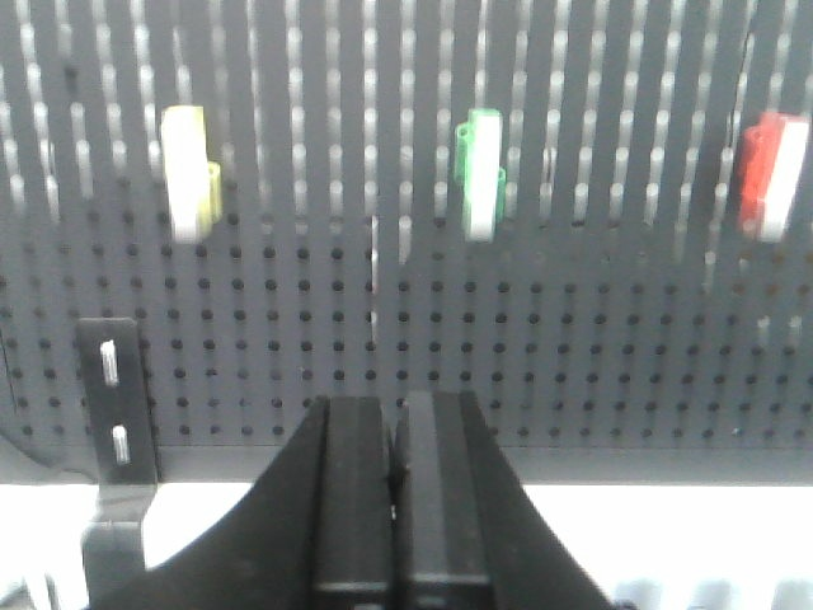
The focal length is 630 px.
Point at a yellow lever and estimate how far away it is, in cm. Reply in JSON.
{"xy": [187, 179], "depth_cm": 26.8}
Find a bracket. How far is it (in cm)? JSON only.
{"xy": [116, 406], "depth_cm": 31.8}
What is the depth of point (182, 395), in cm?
32.1
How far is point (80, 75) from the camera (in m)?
0.272
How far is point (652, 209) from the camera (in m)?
0.291
